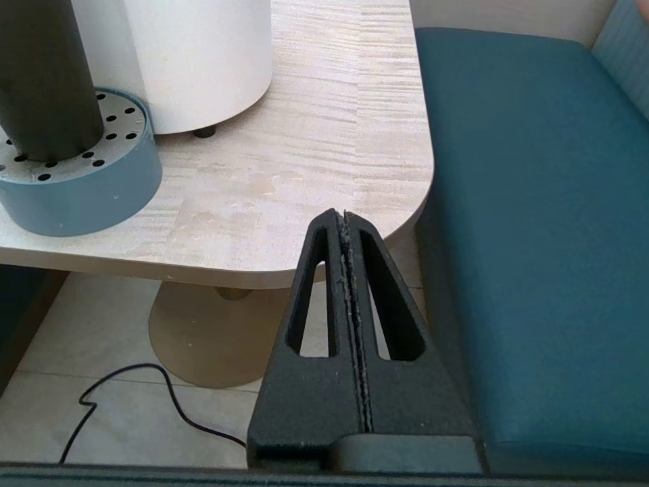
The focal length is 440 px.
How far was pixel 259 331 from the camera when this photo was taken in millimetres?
1067

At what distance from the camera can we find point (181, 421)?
2.943ft

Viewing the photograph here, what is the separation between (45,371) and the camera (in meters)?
0.949

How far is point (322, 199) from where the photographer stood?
317mm

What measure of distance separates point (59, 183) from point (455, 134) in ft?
2.418

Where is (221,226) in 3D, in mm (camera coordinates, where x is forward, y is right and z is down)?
(303, -73, -12)

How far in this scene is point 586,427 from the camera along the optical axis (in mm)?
509

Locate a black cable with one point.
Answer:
(147, 365)

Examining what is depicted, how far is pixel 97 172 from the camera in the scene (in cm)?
27.0

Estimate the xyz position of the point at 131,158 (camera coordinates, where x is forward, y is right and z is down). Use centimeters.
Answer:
(28.8, -13.1, -5.7)

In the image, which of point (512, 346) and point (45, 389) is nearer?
point (512, 346)

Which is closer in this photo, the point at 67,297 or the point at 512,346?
the point at 512,346

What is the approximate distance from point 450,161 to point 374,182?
504 millimetres

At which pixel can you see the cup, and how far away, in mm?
(18,74), 231 mm

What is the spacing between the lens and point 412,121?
0.393m

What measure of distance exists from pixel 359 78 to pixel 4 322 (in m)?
0.881

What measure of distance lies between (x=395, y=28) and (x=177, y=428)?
2.738 feet

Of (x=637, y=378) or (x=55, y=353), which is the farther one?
(x=55, y=353)

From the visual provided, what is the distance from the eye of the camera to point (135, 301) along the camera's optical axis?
108.2 centimetres
